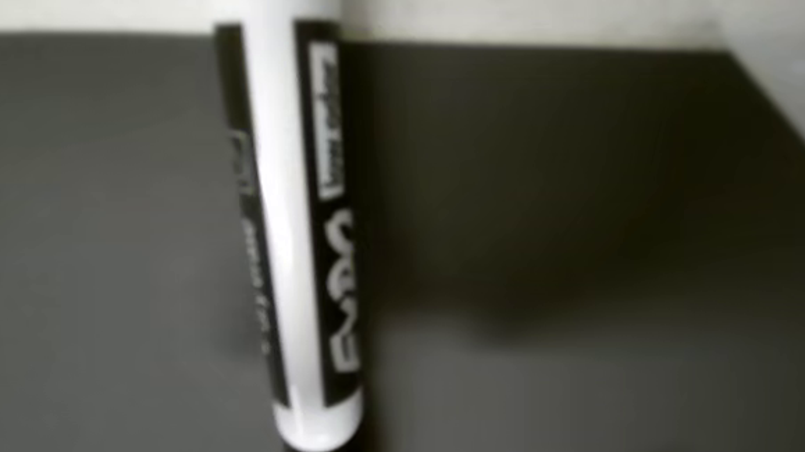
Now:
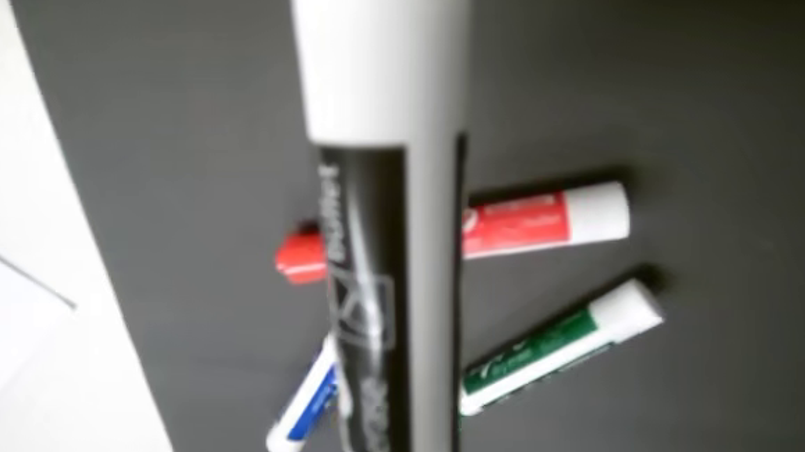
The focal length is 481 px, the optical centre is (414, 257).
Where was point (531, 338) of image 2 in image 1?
out of view
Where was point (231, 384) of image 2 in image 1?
out of view
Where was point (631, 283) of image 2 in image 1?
out of view
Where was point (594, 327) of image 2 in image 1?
out of view
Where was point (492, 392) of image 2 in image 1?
out of view
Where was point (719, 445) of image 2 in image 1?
out of view
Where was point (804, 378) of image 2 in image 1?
out of view
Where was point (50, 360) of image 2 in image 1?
out of view
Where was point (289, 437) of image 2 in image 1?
out of view
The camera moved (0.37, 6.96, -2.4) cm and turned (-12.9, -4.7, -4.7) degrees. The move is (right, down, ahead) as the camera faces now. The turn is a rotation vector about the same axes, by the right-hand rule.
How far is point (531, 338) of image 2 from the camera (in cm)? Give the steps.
Same point in image 1: out of view, so can't triangulate
Depth ~ 19.8 cm
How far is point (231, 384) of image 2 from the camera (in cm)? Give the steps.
Same point in image 1: out of view, so can't triangulate
Depth ~ 25.2 cm
